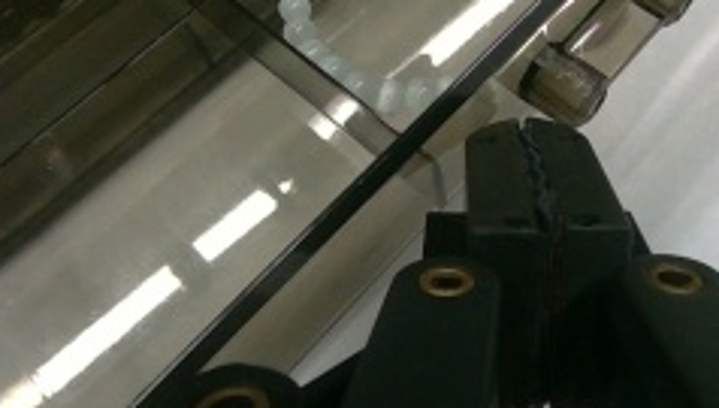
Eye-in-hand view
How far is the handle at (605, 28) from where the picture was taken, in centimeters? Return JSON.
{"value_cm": 9.9}
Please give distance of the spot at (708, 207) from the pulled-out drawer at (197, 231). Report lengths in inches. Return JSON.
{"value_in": 4.4}
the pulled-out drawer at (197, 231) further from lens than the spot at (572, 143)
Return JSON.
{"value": true}
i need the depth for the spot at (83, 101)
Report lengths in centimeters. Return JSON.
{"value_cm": 15.3}
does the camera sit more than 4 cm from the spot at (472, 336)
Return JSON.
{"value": true}
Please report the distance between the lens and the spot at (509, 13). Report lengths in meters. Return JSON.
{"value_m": 0.160}
